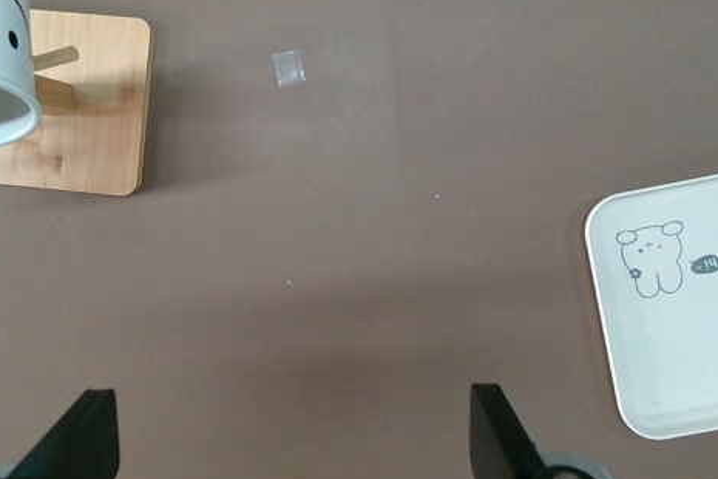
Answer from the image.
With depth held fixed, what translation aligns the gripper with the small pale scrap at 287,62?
Left 3.3cm, then up 12.8cm
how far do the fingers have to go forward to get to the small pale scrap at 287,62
Roughly 38.7cm
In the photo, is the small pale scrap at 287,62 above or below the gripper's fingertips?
Above
